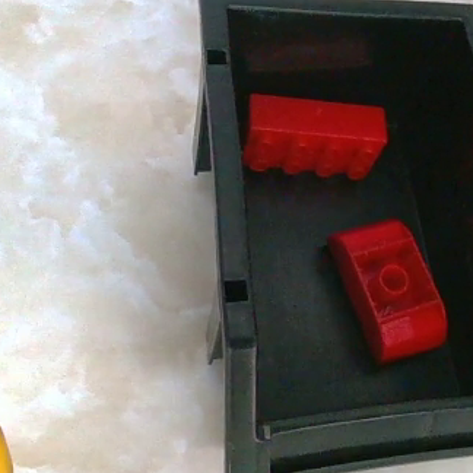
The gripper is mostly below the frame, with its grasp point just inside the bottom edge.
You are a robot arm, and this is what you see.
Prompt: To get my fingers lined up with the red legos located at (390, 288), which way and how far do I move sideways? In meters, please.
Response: Right by 0.04 meters

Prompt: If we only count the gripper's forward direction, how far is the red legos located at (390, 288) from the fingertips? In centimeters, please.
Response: Approx. 15 centimeters

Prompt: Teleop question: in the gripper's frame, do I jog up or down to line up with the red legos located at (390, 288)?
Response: Down

